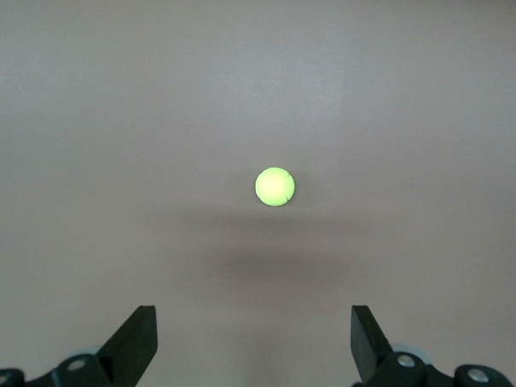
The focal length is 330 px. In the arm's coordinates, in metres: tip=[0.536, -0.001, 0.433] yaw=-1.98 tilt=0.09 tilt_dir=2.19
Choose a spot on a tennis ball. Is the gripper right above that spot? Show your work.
Tennis ball: pixel (275, 186)
Where the gripper would land: (280, 185)
Error right in the image ≈ -0.008 m
Error up in the image ≈ -0.001 m
Image right, in the arm's axes = (cos(yaw), sin(yaw)) = (cos(-1.98), sin(-1.98)) = (-0.398, -0.917)
Image up, in the arm's axes = (-sin(yaw), cos(yaw)) = (0.917, -0.398)
Move = error right × image right + error up × image up = -0.008 × (-0.398, -0.917) + (-0.001) × (0.917, -0.398) = (0.002, 0.008) m
New position = tip + move = (0.536, -0.001) + (0.002, 0.008) = (0.538, 0.007) m
Distance to move = √(0.002² + 0.008²) = 0.008 m
Lined up (within 0.02 m)? 0.008 < 0.02, so yes
